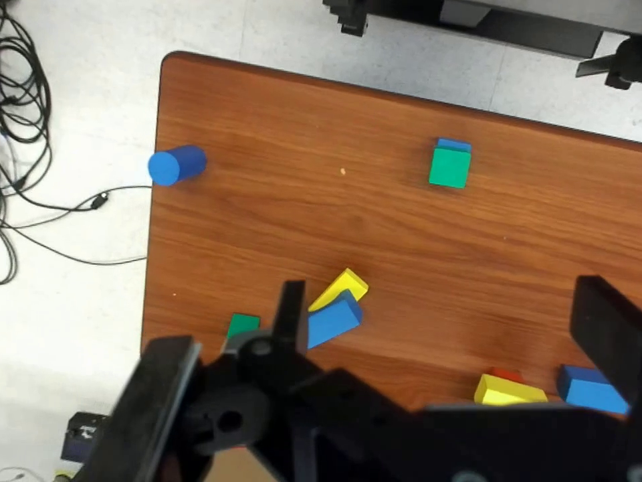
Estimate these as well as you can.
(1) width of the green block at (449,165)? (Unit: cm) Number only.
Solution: 3.0
